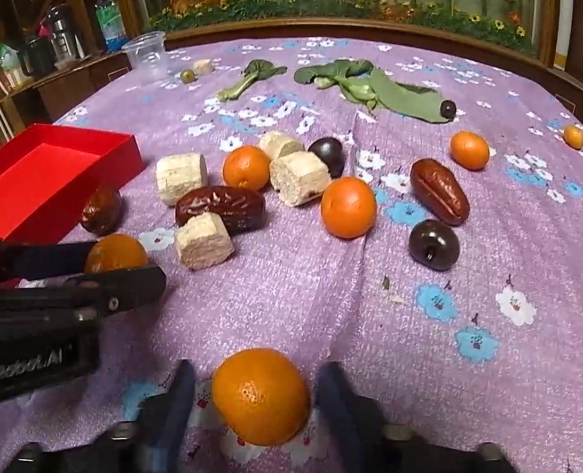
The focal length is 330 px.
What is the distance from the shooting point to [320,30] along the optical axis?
1.108 meters

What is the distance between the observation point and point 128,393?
0.121 meters

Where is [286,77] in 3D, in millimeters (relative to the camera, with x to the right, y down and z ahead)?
(-1, -221, 416)

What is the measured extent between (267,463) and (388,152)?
0.757 ft

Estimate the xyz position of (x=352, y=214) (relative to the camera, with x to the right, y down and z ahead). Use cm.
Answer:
(3.2, -1.2, 16.7)

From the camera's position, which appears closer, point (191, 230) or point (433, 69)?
point (191, 230)

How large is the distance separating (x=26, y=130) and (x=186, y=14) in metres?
1.211

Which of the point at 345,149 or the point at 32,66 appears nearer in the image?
the point at 345,149

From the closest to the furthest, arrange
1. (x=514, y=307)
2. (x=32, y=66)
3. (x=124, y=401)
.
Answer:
(x=124, y=401) → (x=514, y=307) → (x=32, y=66)

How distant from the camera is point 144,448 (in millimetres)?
60

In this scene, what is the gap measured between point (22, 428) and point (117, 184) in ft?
0.644

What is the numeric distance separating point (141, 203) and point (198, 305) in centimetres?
11.2

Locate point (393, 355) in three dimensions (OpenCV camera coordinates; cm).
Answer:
(4.6, 5.1, 13.3)

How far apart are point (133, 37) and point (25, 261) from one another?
1.558 meters

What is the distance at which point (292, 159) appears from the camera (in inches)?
7.82

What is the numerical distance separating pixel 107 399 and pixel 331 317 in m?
0.112

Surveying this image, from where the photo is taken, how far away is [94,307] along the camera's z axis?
3.91 inches

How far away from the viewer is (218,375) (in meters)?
0.103

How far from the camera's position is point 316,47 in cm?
55.7

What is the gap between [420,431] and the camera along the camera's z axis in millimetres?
107

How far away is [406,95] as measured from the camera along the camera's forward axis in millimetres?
351

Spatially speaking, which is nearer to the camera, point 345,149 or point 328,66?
point 345,149

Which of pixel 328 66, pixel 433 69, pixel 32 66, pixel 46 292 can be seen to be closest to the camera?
pixel 46 292
